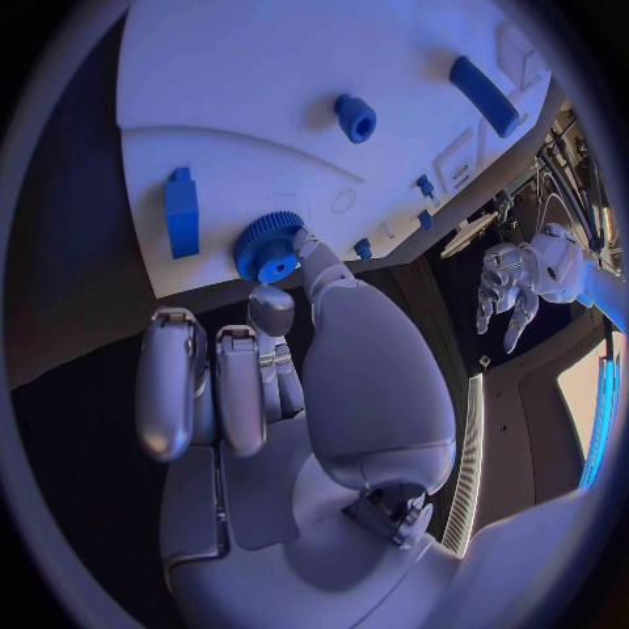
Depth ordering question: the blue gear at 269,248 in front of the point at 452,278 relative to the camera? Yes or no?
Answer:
yes
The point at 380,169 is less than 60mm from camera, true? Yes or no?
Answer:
no
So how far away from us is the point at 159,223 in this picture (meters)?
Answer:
0.069m
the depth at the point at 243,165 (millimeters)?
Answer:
72mm
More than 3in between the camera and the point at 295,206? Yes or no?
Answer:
yes
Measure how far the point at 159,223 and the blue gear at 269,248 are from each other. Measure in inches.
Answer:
2.9in
